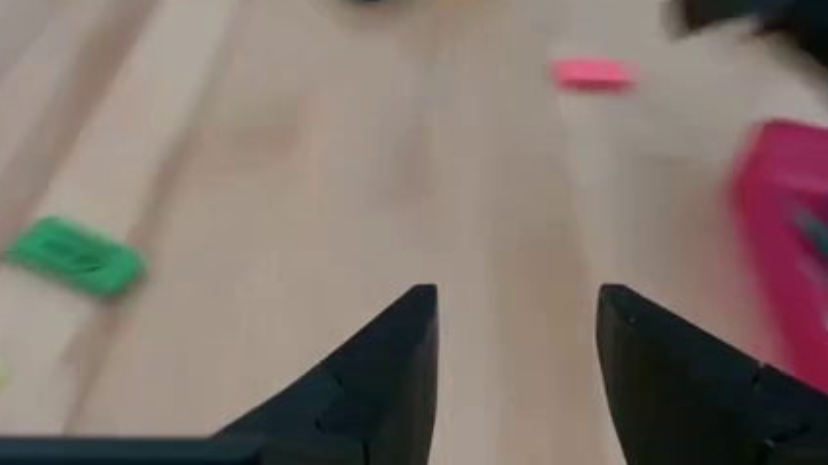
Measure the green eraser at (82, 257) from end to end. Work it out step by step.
Physical size ≈ 4.8 cm
Edge pixels: (22, 234), (136, 279)
Apparent size = √((136 - 22)² + (279 - 234)²) = 123 px
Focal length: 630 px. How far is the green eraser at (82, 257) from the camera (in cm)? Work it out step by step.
Distance from the camera = focal length · physical size / apparent size = 630 · 4.8 / 123 = 24.6 cm
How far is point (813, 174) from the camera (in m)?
0.352
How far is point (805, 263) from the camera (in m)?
0.268
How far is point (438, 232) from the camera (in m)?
0.288
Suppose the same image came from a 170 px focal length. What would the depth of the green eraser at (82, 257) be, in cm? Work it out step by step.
Distance from the camera = focal length · physical size / apparent size = 170 · 4.8 / 123 = 6.6 cm
